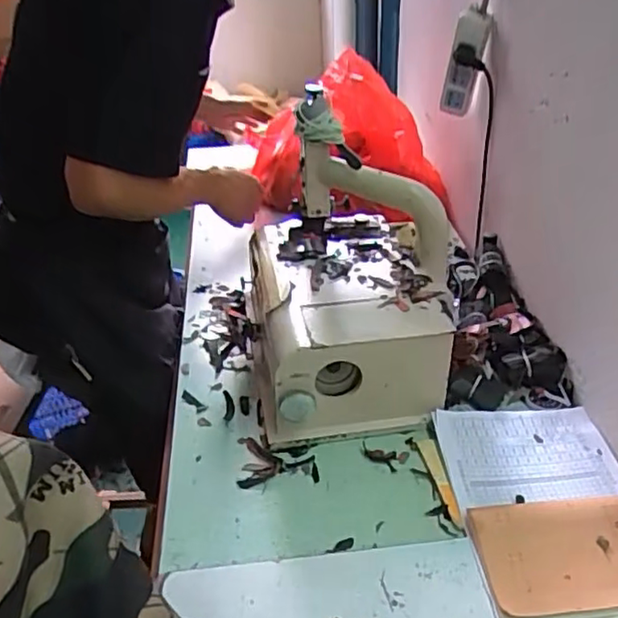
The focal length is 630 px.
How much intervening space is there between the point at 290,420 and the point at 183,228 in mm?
1777

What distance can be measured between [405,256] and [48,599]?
2.164 ft

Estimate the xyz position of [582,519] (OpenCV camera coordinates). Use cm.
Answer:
(29.8, 22.9, 65.6)

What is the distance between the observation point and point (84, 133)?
0.968m

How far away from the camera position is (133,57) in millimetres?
828

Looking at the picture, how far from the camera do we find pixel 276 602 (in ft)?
1.998

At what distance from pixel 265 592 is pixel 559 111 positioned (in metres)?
0.720

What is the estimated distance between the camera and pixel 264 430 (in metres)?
0.815

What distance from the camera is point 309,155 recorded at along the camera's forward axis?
88.2 cm

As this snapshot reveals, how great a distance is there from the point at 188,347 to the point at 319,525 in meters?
0.396

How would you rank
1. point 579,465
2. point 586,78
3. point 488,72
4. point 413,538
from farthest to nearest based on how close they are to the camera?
point 488,72 → point 586,78 → point 579,465 → point 413,538

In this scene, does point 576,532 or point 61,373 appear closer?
point 576,532

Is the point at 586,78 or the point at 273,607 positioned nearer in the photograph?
the point at 273,607

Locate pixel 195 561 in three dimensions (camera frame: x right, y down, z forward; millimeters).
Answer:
(-120, 265, 654)

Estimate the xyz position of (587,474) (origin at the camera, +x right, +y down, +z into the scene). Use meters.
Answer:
(0.335, 0.199, 0.728)

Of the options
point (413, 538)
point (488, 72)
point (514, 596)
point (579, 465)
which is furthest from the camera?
point (488, 72)

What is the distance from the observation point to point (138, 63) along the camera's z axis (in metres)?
0.831

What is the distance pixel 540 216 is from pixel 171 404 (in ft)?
2.213

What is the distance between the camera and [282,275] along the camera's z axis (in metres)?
0.871

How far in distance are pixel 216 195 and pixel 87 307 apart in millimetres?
233

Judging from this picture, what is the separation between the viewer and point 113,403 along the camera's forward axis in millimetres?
901

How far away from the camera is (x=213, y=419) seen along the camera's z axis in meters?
0.841

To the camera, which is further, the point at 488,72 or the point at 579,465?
the point at 488,72
